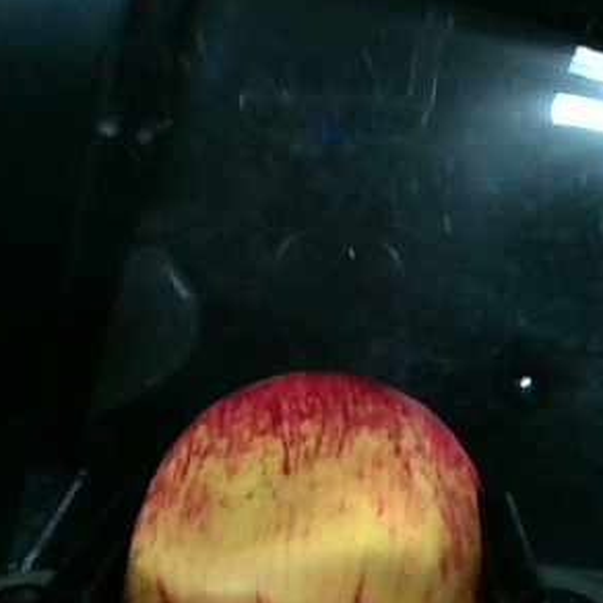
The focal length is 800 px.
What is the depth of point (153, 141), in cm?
24.4
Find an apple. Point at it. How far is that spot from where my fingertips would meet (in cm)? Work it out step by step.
Where the fingertips would meet: at (311, 555), depth ~ 16.4 cm
Apple: at (302, 599), depth ~ 11.6 cm
Forward = object depth - fingertip depth = 11.6 - 16.4 = -4.8 cm
Right of the fingertips ~ 0.2 cm
Down from the fingertips ~ -1.2 cm
Straight-line distance = sqrt(forward**2 + right**2 + down**2) = sqrt((-4.8)**2 + 0.2**2 + (-1.2)**2) = 5.0 cm
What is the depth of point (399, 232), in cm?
25.0
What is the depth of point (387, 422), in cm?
14.1
